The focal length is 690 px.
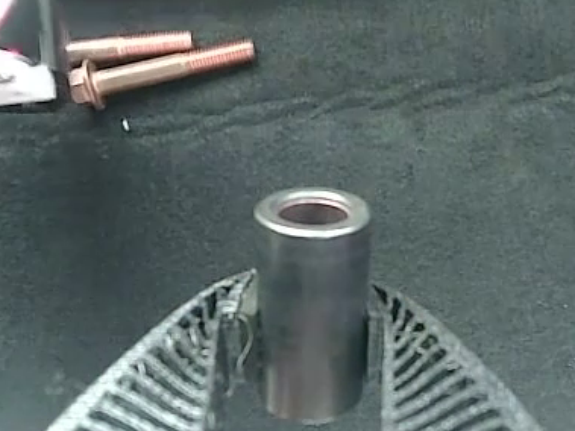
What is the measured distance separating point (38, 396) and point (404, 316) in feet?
0.718

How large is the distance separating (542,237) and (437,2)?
107 millimetres

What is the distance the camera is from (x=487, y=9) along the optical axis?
0.283 metres

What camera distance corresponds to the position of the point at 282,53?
0.294 meters

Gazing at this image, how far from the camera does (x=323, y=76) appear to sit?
29.0 cm

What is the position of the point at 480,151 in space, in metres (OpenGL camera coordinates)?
(0.078, 0.026, -0.275)

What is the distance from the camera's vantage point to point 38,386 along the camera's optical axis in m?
0.291

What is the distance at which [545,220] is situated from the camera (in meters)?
0.267

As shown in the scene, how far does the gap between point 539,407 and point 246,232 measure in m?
0.132

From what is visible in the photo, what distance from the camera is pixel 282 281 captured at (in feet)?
0.363

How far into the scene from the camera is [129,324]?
28.9cm

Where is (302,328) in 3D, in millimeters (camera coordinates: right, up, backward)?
(2, -18, -113)

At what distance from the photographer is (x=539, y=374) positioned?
0.852 feet

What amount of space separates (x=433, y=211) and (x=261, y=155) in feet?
0.245

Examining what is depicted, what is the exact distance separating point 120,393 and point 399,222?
19.4 centimetres

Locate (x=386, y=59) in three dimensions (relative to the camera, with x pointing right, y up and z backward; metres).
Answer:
(0.041, 0.065, -0.287)

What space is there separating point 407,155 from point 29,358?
0.176 metres

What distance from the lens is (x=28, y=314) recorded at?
11.67 inches
